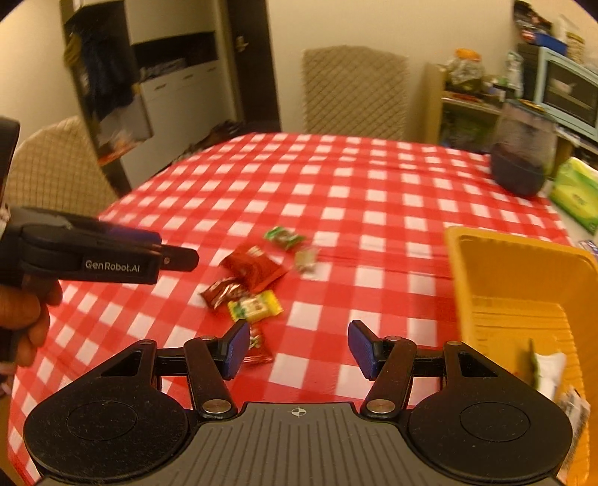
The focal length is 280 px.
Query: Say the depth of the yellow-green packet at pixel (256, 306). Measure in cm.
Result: About 25.4 cm.
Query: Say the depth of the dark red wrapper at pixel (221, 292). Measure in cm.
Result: About 26.6 cm.
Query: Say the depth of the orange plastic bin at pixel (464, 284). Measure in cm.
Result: About 18.1 cm.
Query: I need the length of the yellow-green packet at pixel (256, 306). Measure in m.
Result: About 0.047 m.
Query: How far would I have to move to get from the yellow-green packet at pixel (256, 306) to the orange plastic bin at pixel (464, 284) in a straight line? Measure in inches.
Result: About 7.1 in.
